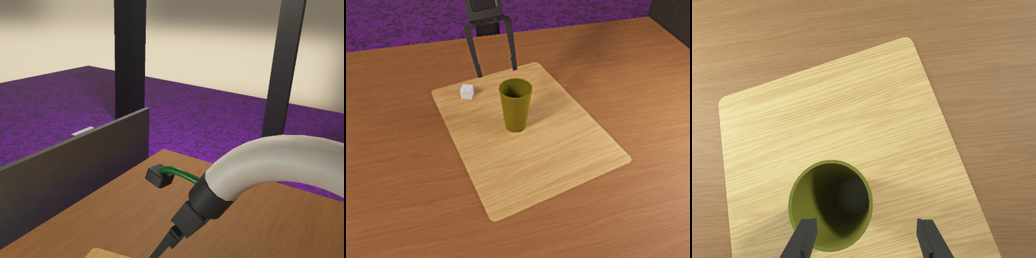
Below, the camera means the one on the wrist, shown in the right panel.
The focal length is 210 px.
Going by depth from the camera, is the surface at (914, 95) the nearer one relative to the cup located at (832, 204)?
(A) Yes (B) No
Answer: B
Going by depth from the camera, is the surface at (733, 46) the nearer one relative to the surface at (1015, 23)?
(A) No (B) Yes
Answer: A
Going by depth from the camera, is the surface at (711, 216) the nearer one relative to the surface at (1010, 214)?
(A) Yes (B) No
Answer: B
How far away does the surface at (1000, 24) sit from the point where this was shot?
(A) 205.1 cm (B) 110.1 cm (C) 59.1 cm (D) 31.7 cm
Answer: D
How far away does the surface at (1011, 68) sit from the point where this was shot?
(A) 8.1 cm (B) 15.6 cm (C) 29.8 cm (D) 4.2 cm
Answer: C
